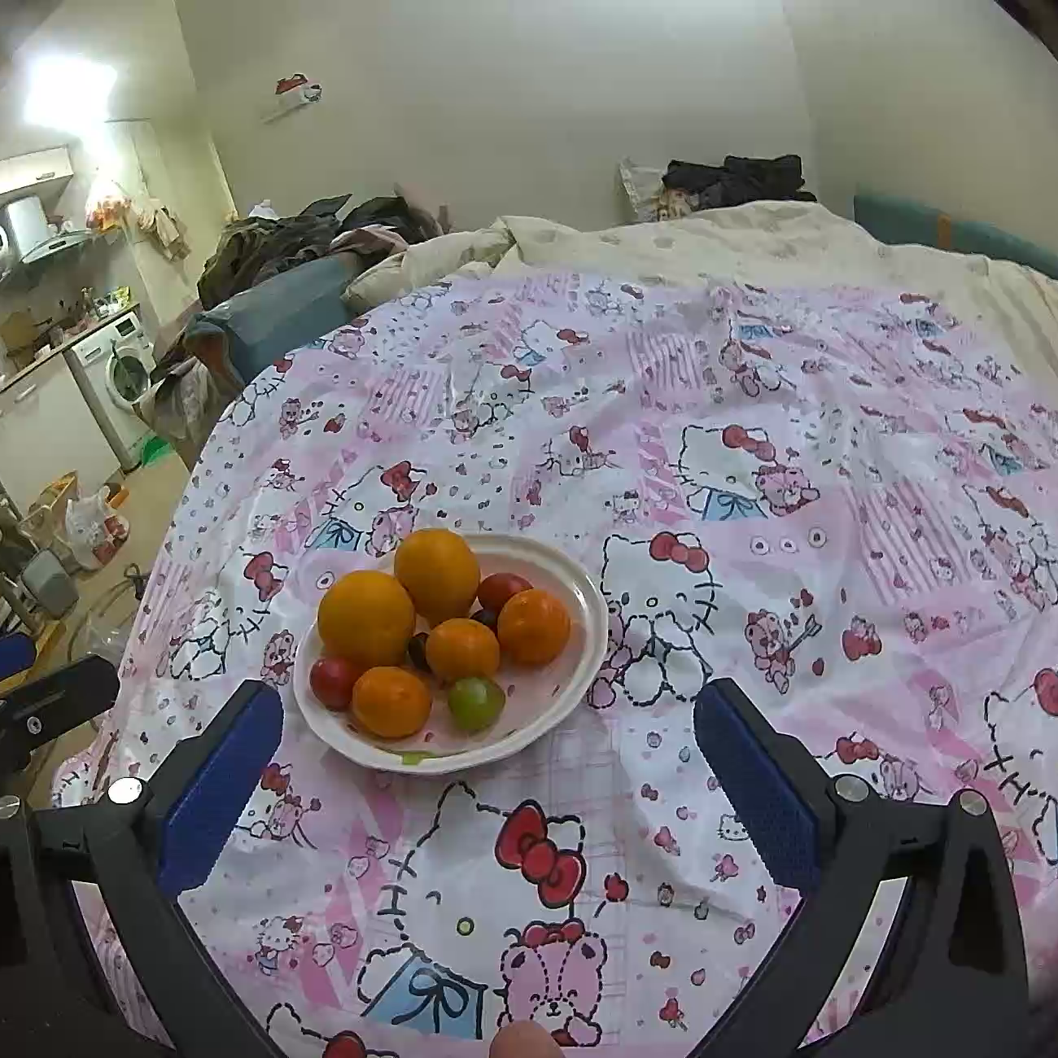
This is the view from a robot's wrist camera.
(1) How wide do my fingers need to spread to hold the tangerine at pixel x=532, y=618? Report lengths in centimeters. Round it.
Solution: 4
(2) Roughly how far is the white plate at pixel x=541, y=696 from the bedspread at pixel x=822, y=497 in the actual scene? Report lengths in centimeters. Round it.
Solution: 25
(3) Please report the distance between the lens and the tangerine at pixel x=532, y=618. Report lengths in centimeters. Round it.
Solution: 29
